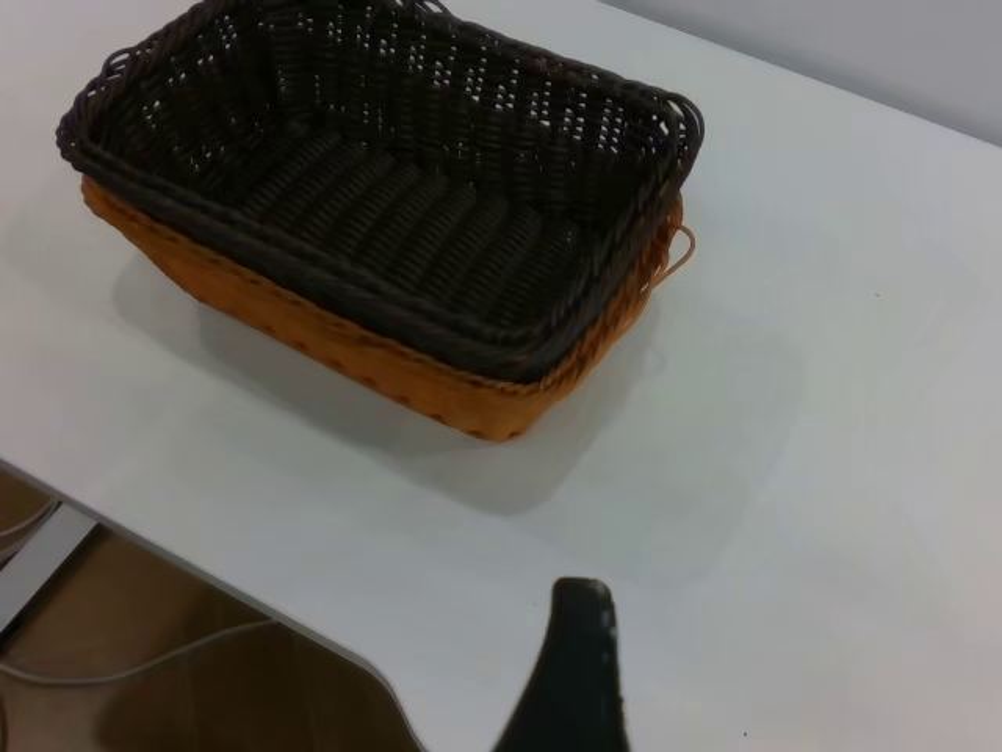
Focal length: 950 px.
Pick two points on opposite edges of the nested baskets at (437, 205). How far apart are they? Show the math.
Real size ≈ 31.9 cm
Opposite edges: (107, 60), (649, 298)
Apparent size = √((649 − 107)² + (298 − 60)²) = 592 px
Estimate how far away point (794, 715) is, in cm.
47.4
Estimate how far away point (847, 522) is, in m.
0.54
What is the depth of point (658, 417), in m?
0.57
